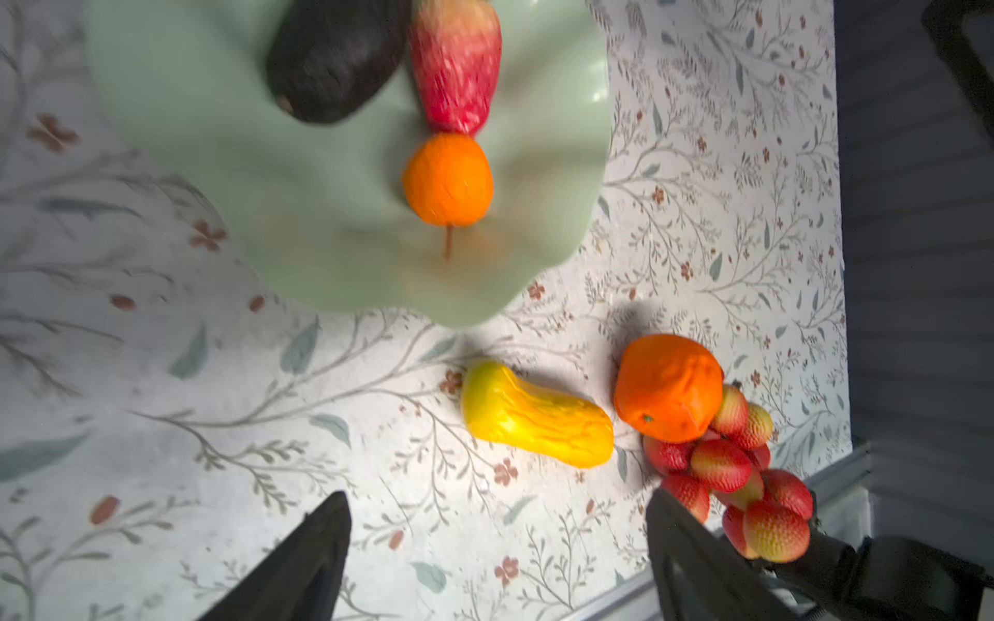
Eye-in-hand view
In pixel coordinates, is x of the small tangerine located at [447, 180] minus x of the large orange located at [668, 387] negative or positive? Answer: negative
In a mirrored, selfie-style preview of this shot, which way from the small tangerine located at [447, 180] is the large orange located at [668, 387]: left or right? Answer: left
